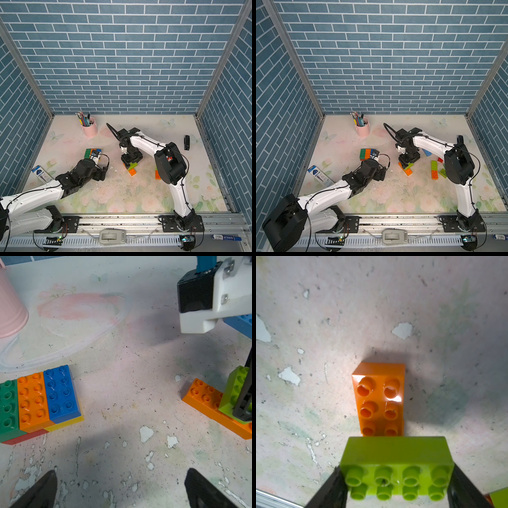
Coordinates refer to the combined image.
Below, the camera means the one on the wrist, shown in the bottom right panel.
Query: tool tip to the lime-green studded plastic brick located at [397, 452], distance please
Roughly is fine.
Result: roughly 3 cm
